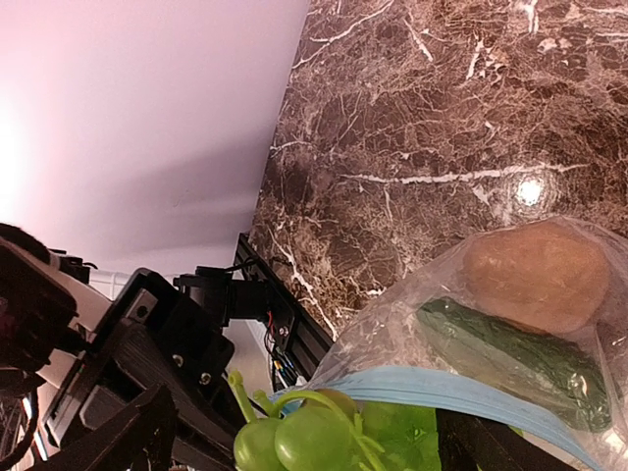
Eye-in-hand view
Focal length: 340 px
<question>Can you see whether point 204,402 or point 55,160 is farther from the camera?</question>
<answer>point 55,160</answer>
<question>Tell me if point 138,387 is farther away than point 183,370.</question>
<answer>no</answer>
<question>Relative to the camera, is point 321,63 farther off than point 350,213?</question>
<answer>yes</answer>
